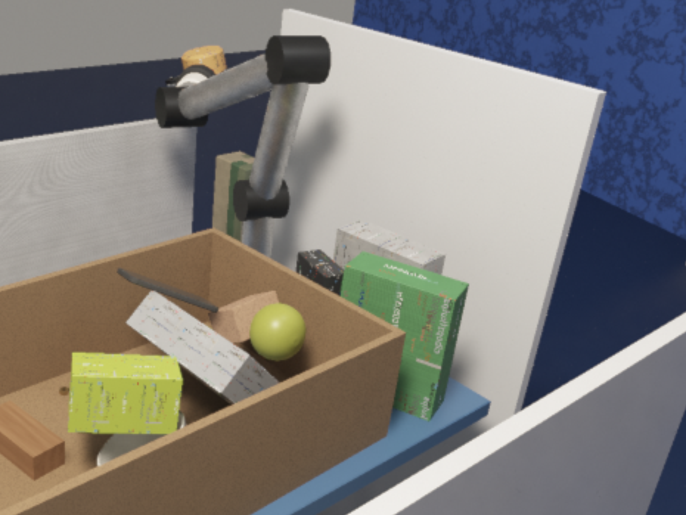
1. Check whether the distance from the camera to the phone @ <167, 289> exceeds 240 centimetres.
no
2. Camera distance of the box @ <419, 316>? Roughly is fine. Say it as you would aloud.
one hundred seventeen centimetres
3. How far away from the viewer does the spot at <421, 418> sit? Roughly is fine. Say it as you would aloud.
one hundred twenty-three centimetres
